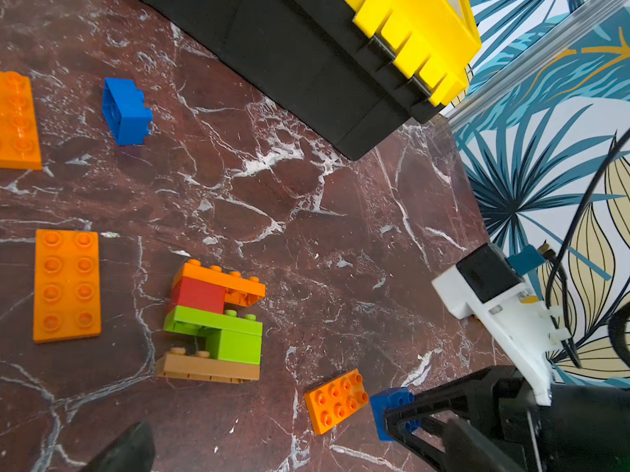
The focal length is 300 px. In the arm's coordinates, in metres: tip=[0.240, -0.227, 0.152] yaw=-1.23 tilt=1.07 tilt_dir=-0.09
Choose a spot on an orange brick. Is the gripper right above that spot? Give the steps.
Orange brick: at (67, 296)
Spot straight below the gripper: (166, 427)
Offset right in the picture ≈ -0.072 m
Offset up in the picture ≈ 0.067 m
Picture right, in the arm's axes = (cos(yaw), sin(yaw)) = (cos(-1.23), sin(-1.23)) = (0.334, -0.942)
Picture up, in the arm's axes = (-sin(yaw), cos(yaw)) = (0.942, 0.334)
Move = offset right * picture right + offset up * picture up = -0.072 * (0.334, -0.942) + 0.067 * (0.942, 0.334) = (0.039, 0.090) m
Goal = tip + move = (0.240, -0.227) + (0.039, 0.090) = (0.279, -0.137) m
Distance to move = sqrt(0.039^2 + 0.090^2) = 0.098 m
Lined up (within 0.02 m)? 0.098 >= 0.02, so no
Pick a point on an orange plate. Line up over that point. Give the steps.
Orange plate: at (341, 397)
Spot straight below the gripper: (166, 427)
Offset right in the picture ≈ 0.145 m
Offset up in the picture ≈ 0.020 m
Picture right, in the arm's axes = (cos(yaw), sin(yaw)) = (cos(-1.23), sin(-1.23)) = (0.334, -0.942)
Picture up, in the arm's axes = (-sin(yaw), cos(yaw)) = (0.942, 0.334)
Move = offset right * picture right + offset up * picture up = 0.145 * (0.334, -0.942) + 0.020 * (0.942, 0.334) = (0.067, -0.130) m
Goal = tip + move = (0.240, -0.227) + (0.067, -0.130) = (0.307, -0.357) m
Distance to move = sqrt(0.067^2 + (-0.130)^2) = 0.146 m
Already lined up (within 0.02 m)? 0.146 >= 0.02, so no
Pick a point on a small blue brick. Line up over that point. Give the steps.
Small blue brick: at (126, 114)
Spot straight below the gripper: (166, 427)
Offset right in the picture ≈ -0.072 m
Offset up in the picture ≈ 0.192 m
Picture right, in the arm's axes = (cos(yaw), sin(yaw)) = (cos(-1.23), sin(-1.23)) = (0.334, -0.942)
Picture up, in the arm's axes = (-sin(yaw), cos(yaw)) = (0.942, 0.334)
Move = offset right * picture right + offset up * picture up = -0.072 * (0.334, -0.942) + 0.192 * (0.942, 0.334) = (0.157, 0.132) m
Goal = tip + move = (0.240, -0.227) + (0.157, 0.132) = (0.397, -0.095) m
Distance to move = sqrt(0.157^2 + 0.132^2) = 0.205 m
Already lined up (within 0.02 m)? 0.205 >= 0.02, so no
